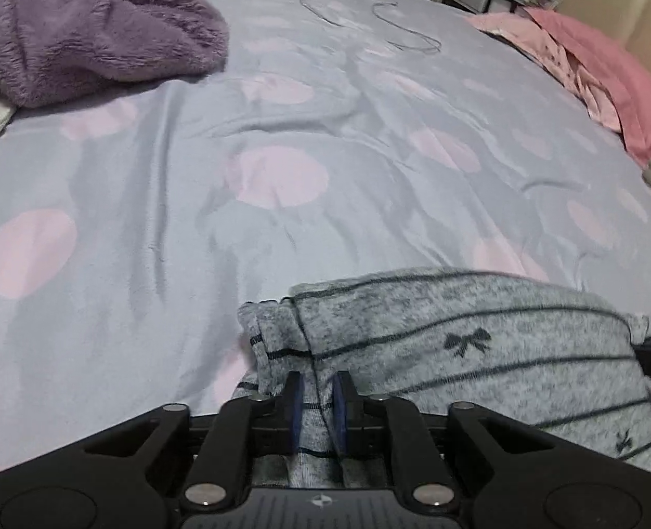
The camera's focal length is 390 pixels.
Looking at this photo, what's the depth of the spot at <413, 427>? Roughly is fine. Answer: Close to 8cm.
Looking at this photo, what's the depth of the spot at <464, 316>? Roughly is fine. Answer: Close to 16cm.
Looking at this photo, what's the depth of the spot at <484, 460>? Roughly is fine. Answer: Close to 7cm.
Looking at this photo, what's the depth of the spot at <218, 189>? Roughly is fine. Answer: Close to 24cm.
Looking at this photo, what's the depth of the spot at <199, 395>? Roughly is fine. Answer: Close to 16cm.
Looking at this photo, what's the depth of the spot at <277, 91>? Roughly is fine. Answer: Close to 35cm.
